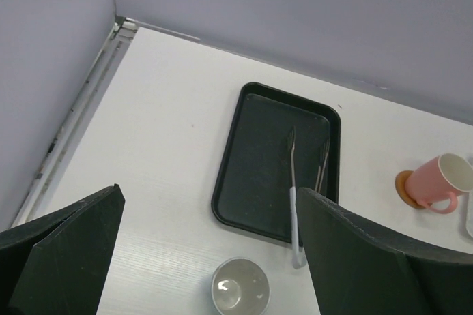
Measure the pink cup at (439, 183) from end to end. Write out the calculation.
Real size ≈ 11.7 cm
Endpoints: (421, 204), (463, 158)
Apparent size = √((463 − 421)² + (204 − 158)²) = 62 px
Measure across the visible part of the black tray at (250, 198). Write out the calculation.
Real size ≈ 24.0 cm
Endpoints: (224, 149), (337, 180)
Apparent size = √((337 − 224)² + (180 − 149)²) = 117 px
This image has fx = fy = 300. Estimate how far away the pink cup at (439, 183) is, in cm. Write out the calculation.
Depth = focal length × real size ÷ apparent size = 300 × 11.7 ÷ 62 = 56.6 cm
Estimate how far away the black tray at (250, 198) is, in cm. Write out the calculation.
Depth = focal length × real size ÷ apparent size = 300 × 24.0 ÷ 117 = 61.5 cm
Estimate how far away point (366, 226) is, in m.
0.094
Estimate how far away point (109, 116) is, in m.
0.588
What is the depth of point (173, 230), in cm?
50.8
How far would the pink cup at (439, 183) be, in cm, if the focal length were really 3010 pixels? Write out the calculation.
Depth = focal length × real size ÷ apparent size = 3010 × 11.7 ÷ 62 = 568.0 cm
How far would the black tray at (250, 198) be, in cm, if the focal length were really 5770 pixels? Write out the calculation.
Depth = focal length × real size ÷ apparent size = 5770 × 24.0 ÷ 117 = 1183.6 cm
